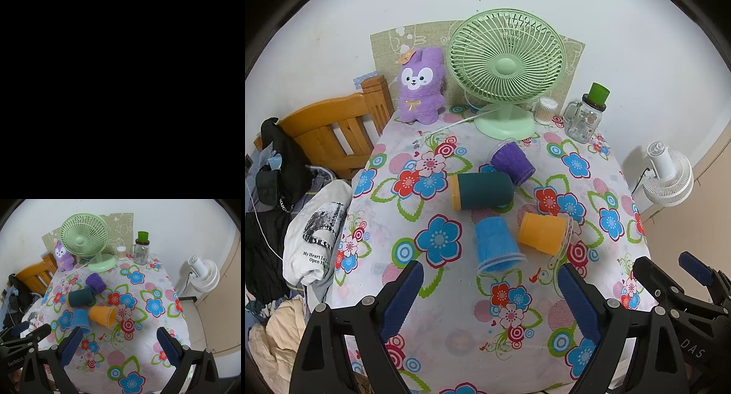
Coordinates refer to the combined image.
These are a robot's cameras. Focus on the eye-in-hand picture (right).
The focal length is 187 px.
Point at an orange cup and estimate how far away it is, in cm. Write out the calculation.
Position in the image: (544, 232)
Edges: (539, 251), (550, 215)
Apparent size = √((550 − 539)² + (251 − 215)²) = 38 px
Real size ≈ 6.1 cm
Depth = focal length × real size / apparent size = 187 × 6.1 / 38 = 30.0 cm
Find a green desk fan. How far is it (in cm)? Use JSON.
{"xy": [505, 70], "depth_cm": 25.2}
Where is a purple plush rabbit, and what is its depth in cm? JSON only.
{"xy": [421, 88], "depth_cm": 37.5}
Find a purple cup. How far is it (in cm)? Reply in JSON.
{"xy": [512, 161], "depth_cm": 34.6}
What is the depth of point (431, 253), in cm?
30.5
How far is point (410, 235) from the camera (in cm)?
31.5
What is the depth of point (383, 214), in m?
0.329
